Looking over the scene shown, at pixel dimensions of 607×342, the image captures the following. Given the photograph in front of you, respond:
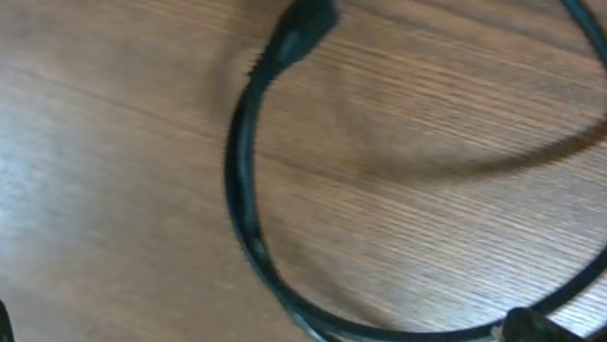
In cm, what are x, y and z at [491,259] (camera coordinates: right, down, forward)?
(7.5, 3.5, 21.4)

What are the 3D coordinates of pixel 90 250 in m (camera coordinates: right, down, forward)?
(-0.103, 0.038, 0.240)

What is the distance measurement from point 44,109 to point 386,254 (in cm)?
16.9

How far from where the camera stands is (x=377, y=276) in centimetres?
22.2

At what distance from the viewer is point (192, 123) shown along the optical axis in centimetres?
22.0

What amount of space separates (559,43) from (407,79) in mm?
56

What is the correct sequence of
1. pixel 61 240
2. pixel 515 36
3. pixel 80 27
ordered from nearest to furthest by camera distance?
pixel 515 36 → pixel 80 27 → pixel 61 240

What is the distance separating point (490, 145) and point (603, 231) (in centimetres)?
5.3

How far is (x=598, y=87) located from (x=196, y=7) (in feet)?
0.52

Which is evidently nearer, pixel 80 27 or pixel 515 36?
pixel 515 36

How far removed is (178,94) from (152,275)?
0.283 ft

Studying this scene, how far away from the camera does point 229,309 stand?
0.772ft

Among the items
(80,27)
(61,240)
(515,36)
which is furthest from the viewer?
(61,240)

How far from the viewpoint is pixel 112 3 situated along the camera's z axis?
21.4cm

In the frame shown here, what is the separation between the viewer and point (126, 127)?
225 millimetres

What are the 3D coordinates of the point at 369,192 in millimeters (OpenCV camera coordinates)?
(27, 8, 215)

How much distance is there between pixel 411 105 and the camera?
0.677ft

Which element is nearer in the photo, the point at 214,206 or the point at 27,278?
the point at 214,206

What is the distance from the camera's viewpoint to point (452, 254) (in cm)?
21.6

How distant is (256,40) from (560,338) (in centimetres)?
16.1

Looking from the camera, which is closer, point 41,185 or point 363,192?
point 363,192

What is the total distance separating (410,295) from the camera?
8.74 inches

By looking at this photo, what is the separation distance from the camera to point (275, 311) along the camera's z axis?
0.23m
